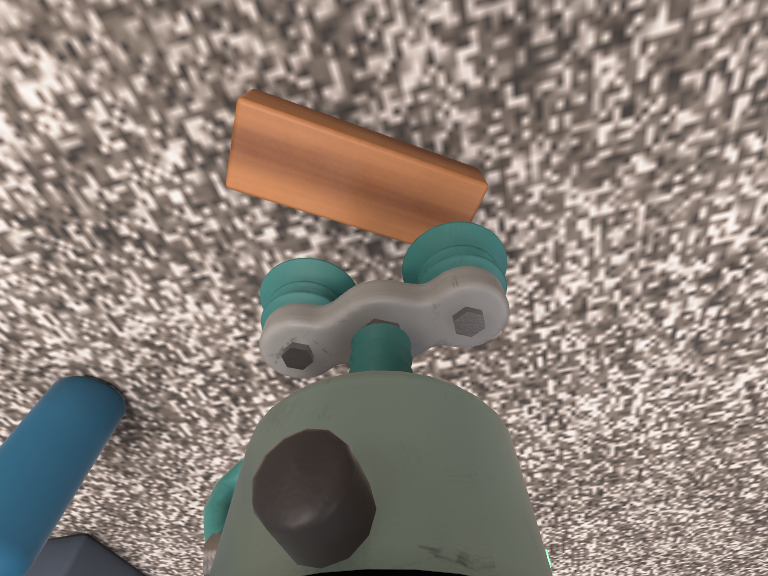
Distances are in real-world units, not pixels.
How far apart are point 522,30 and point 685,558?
0.71 meters

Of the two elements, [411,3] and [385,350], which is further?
[411,3]

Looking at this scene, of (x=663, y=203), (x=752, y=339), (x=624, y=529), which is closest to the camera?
(x=663, y=203)

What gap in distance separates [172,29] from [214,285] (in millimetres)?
160

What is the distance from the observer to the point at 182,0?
0.20 m

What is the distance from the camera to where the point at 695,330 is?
33.2 cm

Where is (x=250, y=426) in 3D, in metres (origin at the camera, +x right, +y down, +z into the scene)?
(-0.128, 0.133, 0.396)

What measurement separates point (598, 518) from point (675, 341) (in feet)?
0.95

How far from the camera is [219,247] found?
28.5cm

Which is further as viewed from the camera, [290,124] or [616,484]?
[616,484]

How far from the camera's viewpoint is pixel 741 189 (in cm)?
26.4

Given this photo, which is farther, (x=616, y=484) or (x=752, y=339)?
(x=616, y=484)

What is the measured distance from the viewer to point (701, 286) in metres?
0.31

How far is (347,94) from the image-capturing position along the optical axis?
0.23m

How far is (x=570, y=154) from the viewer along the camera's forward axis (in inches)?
9.87

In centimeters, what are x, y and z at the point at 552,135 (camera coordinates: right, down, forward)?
(9.9, -9.0, 24.4)

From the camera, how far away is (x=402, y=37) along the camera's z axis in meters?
0.21

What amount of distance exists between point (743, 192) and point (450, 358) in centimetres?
22.8

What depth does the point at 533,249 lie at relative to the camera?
288mm

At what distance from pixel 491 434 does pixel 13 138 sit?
31.3 centimetres

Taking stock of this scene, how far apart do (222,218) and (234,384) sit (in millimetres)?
161

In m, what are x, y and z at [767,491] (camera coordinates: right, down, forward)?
(0.438, 0.233, 0.473)

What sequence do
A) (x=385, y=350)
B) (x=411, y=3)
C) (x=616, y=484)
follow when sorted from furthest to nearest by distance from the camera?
1. (x=616, y=484)
2. (x=411, y=3)
3. (x=385, y=350)
